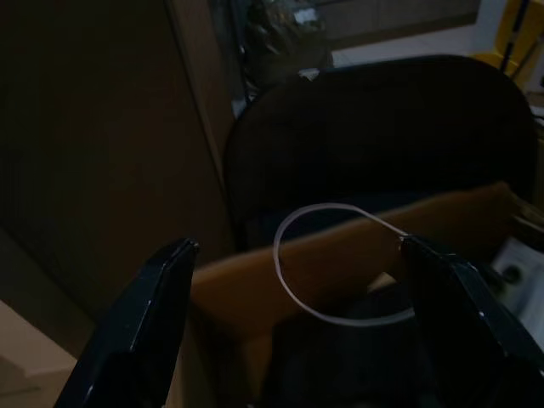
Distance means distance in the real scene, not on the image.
Operator: Compute the norm of the vector from pixel (196, 162) to pixel (171, 85). Round it. Tell me briefly.
Robot: roughly 6 inches
Operator: Compute the norm of the vector from pixel (172, 21) to pixel (235, 168). Round it. Tell me briefly.
Robot: roughly 9 inches
Operator: Compute the norm of the vector from pixel (454, 63) to pixel (263, 307). Round it. Tell me briefly.
Robot: roughly 16 inches
Operator: Please tell me the depth of pixel (482, 195) as seen from the camera. Round it. Tell me briefly.
Robot: Depth: 18 inches.
Operator: For this image, determine the depth of pixel (172, 21). Round it. Tell me briefly.
Robot: About 20 inches.
Operator: Depth-wise, pixel (235, 168) or pixel (171, 85): which comes first? Tell me briefly.
Robot: Going with pixel (235, 168).
